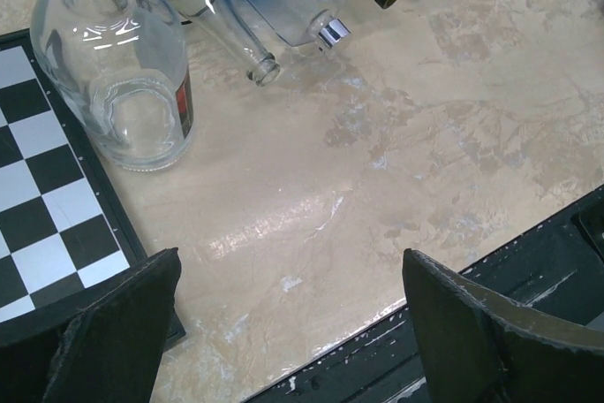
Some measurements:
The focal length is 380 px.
Query: Robot self-check: advance 47 millimetres in gripper direction; still short of the black-and-white chessboard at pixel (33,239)?
Result: yep
Query: How far forward until the jaws are level with the bottle at pixel (106,29)?
Result: 134 millimetres
Query: For alignment with the bottle at pixel (106,29), what lateral step should the arm take?
Result: 109 millimetres left
Query: For alignment with the black-and-white chessboard, what lateral step should the arm take?
Result: 213 millimetres left
